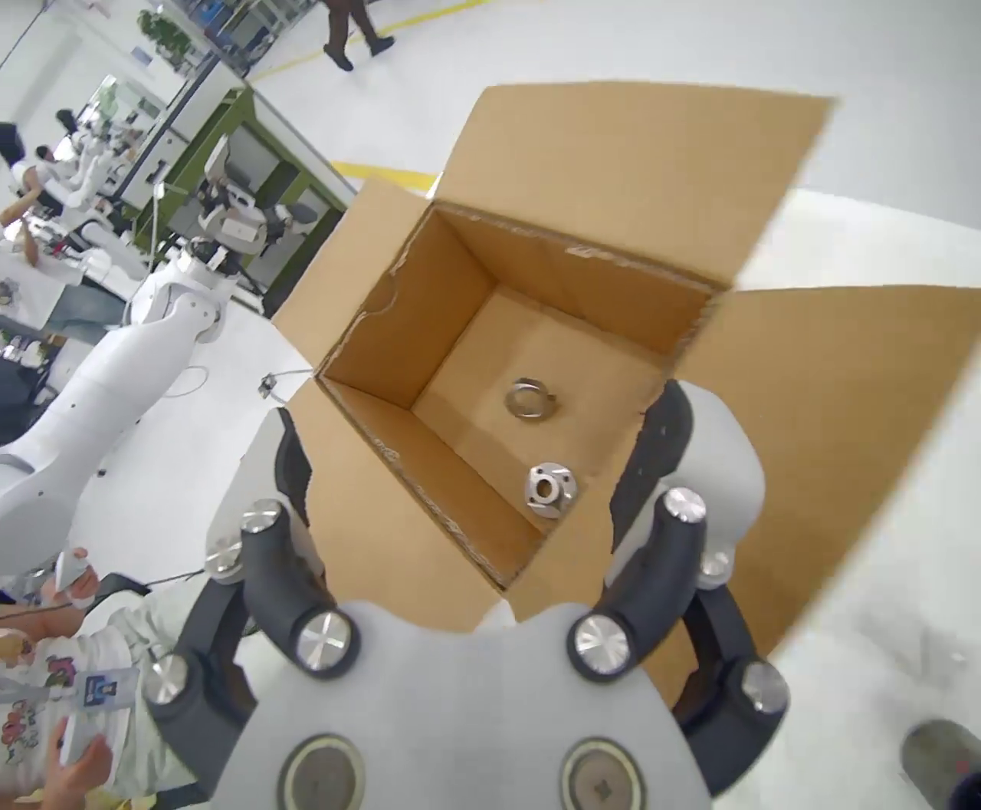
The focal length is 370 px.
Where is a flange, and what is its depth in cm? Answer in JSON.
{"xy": [549, 486], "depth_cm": 37.4}
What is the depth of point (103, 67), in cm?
400.2
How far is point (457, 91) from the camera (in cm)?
201.6
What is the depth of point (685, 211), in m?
0.23
